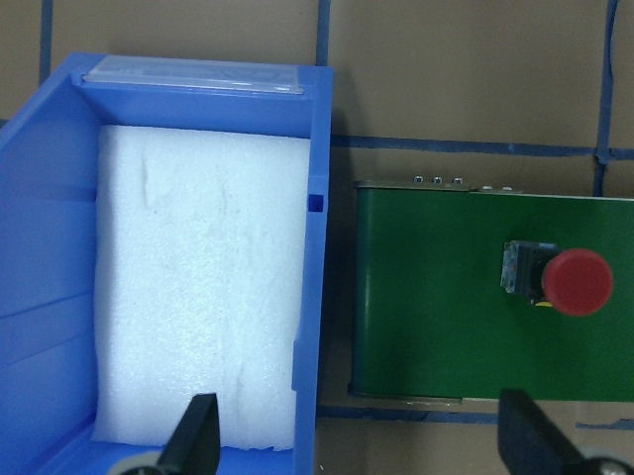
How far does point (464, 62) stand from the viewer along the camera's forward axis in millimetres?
417

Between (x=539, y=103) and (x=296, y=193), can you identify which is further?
(x=539, y=103)

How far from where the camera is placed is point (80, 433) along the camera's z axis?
37.8cm

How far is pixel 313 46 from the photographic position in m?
0.416

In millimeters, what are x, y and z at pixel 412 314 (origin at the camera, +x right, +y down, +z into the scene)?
(67, 58, 355)

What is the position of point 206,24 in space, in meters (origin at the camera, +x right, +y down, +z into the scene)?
(-0.107, -0.193, 0.414)

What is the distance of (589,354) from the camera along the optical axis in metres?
0.354

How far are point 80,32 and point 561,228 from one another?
44.5cm

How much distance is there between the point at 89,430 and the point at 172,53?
1.111ft

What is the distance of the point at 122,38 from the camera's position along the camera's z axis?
415 millimetres

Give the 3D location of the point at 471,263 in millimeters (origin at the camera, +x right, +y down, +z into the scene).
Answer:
(112, 19, 355)

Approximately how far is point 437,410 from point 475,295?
5.21 inches

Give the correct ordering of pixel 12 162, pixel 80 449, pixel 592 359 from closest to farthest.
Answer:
pixel 12 162, pixel 592 359, pixel 80 449

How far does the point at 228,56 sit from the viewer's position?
41.7 centimetres

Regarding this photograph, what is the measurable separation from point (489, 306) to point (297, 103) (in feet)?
0.703

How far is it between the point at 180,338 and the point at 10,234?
5.97 inches

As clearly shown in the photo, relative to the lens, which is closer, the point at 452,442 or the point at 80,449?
the point at 80,449

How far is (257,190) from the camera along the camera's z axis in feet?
1.260

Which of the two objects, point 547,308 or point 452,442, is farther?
point 452,442

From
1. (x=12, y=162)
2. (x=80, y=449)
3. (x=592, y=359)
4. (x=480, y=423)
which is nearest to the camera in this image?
(x=12, y=162)

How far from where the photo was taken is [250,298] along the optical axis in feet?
1.271

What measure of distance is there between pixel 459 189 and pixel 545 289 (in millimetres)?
100

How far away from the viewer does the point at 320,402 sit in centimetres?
42.4
